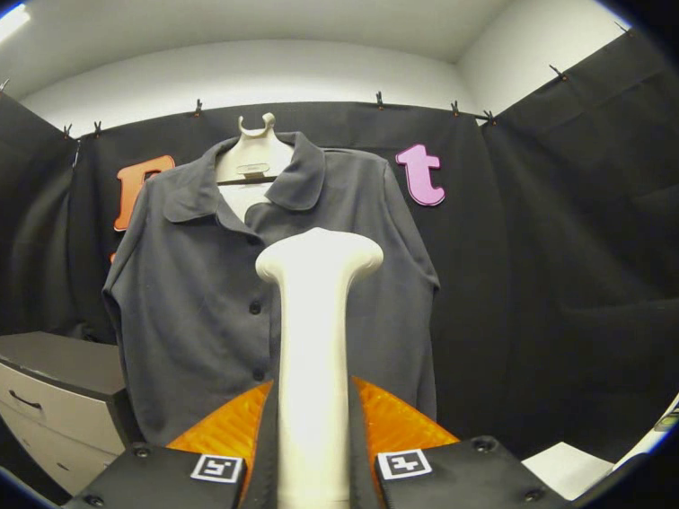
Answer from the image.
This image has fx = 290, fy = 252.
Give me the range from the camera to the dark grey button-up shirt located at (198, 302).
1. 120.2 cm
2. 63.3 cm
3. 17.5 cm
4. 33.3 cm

4.

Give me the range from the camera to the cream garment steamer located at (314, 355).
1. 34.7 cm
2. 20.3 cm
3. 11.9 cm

3.

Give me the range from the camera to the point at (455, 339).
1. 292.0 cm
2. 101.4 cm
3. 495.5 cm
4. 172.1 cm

2.

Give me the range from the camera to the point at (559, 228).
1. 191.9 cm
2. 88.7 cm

2.

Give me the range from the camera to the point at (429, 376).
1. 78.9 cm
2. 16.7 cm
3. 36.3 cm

3.

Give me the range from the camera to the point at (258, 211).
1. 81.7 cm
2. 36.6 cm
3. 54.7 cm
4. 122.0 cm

2.

